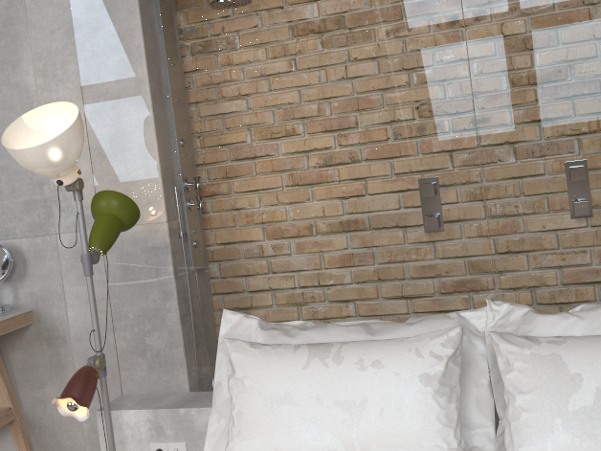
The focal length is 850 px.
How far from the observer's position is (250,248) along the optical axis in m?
3.03

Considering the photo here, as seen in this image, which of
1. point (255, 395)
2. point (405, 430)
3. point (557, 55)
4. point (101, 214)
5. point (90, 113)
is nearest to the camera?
point (405, 430)

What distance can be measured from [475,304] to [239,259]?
83cm

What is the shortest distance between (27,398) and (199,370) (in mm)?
1377

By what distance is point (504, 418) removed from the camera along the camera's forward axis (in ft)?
7.70

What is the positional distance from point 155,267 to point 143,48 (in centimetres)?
81

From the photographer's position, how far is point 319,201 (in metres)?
2.95

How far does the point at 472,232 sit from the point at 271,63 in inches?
35.0

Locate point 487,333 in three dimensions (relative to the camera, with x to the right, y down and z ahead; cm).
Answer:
(56, 33, 261)

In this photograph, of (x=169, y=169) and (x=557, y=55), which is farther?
(x=169, y=169)

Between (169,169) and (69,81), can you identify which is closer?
(169,169)

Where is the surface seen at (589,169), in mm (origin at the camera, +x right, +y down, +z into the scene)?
(900, -177, 2719)

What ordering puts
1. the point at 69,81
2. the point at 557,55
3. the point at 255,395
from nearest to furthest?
the point at 255,395, the point at 557,55, the point at 69,81

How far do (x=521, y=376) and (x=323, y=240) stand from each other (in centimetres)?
89

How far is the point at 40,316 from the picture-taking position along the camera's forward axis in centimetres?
401

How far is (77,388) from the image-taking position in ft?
8.79

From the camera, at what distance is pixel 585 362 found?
2262 millimetres

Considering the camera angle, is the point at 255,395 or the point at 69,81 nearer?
the point at 255,395

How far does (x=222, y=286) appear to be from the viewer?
3.07 meters

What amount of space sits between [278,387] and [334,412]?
7.1 inches

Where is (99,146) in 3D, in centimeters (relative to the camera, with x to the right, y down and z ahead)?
(-76, -30, 314)

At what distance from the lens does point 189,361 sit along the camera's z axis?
3.13 meters

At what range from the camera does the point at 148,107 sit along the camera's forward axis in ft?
10.1
